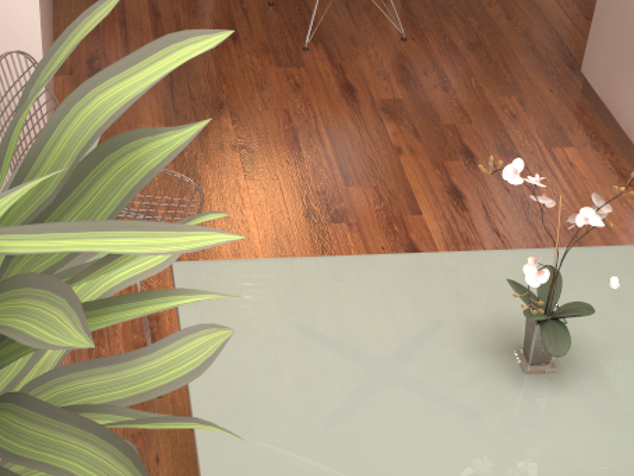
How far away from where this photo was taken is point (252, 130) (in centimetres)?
496

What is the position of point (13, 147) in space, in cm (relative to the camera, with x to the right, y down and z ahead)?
(-28, -8, 115)

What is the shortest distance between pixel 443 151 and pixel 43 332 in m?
4.01

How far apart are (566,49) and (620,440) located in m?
3.31

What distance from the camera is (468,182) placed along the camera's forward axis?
4.76m

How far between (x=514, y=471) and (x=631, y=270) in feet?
2.96

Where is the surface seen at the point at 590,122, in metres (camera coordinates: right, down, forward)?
(1.15, -0.48, 5.24)

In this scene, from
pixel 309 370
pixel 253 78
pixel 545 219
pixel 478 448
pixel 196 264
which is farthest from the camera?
pixel 253 78

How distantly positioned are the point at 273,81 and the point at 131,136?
4128 mm

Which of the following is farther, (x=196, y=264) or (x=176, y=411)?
(x=176, y=411)

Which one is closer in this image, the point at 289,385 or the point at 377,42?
the point at 289,385

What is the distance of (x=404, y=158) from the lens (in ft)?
16.0

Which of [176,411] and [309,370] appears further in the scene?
[176,411]

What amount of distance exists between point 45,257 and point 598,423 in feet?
6.25

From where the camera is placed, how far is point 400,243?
4.38 metres

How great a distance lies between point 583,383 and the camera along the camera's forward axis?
2959mm

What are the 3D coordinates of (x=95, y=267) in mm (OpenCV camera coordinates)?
(-214, 29, 1190)

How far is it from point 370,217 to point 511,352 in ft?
5.06

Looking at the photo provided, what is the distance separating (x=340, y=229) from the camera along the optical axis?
14.5 ft

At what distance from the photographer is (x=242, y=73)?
17.6 feet

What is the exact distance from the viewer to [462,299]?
3199 mm

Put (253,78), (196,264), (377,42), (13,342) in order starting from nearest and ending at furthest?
(13,342)
(196,264)
(253,78)
(377,42)

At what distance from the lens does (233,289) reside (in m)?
3.15
